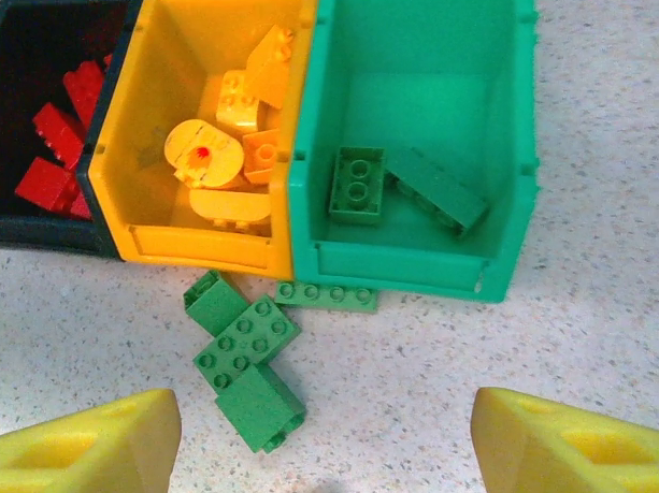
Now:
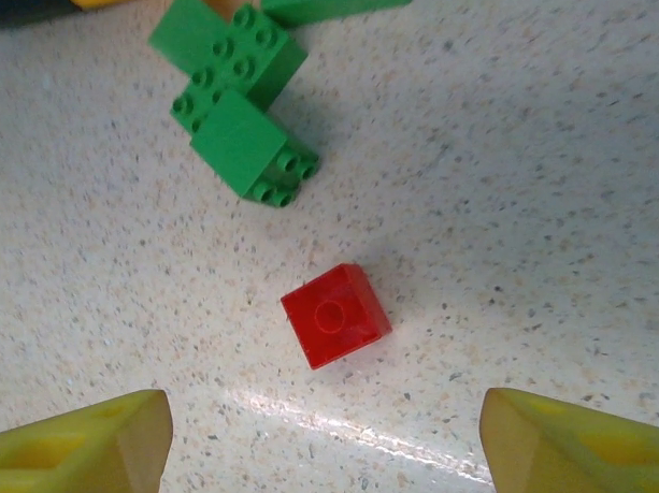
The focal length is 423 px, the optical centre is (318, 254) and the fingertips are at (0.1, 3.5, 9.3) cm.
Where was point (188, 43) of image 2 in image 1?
[216, 314]
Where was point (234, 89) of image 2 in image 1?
[253, 362]
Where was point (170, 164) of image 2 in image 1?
[179, 390]
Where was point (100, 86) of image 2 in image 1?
[120, 308]
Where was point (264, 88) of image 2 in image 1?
[271, 356]
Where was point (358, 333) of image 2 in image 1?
out of view
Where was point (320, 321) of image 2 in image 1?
out of view
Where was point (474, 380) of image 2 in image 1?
out of view
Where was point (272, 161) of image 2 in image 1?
[281, 427]
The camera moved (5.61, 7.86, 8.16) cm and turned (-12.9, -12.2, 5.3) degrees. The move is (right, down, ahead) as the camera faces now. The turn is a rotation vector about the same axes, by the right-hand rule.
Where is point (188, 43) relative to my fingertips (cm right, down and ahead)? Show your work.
In image 1: (216, 314)
Lens distortion: small
With the camera's turn undone = (216, 314) rotated by (12.9, 12.2, -5.3) degrees = (310, 222)
Parallax in y = 222 - 43 = 179 px
Pixels from centre = 222 - 254 = -32 px
Depth = (focal length * move down - pixels from centre * move ahead) / parallax = (423 * 7.86 - (-32) * 8.16) / 179 = (3324.78 - (-261.12)) / 179 = 3585.9 / 179 = 20.0 cm
Right of the camera = (x - centre x) * depth / focal length = (188 - 318) * 20.0 / 423 = -6.1 cm
Down from the camera = (y - centre y) * depth / focal length = (43 - 254) * 20.0 / 423 = -10.0 cm
Offset = (right, down, depth) - fingertips = (-6.1, -10.0, 20.0) - (0.1, 3.5, 9.3) = (-6.2, -13.5, 10.7) cm
If I closed now, would that point be between the fingertips? no
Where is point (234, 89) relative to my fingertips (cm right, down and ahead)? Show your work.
In image 1: (253, 362)
Lens distortion: small
With the camera's turn undone = (253, 362) rotated by (12.9, 12.2, -5.3) degrees = (350, 265)
Parallax in y = 265 - 89 = 176 px
Pixels from centre = 265 - 254 = 11 px
Depth = (focal length * move down - pixels from centre * move ahead) / parallax = (423 * 7.86 - 11 * 8.16) / 176 = (3324.78 - 89.76) / 176 = 3235.02 / 176 = 18.4 cm
Right of the camera = (x - centre x) * depth / focal length = (234 - 318) * 18.4 / 423 = -3.7 cm
Down from the camera = (y - centre y) * depth / focal length = (89 - 254) * 18.4 / 423 = -7.2 cm
Offset = (right, down, depth) - fingertips = (-3.7, -7.2, 18.4) - (0.1, 3.5, 9.3) = (-3.8, -10.7, 9.1) cm
If I closed now, would that point be between the fingertips? no
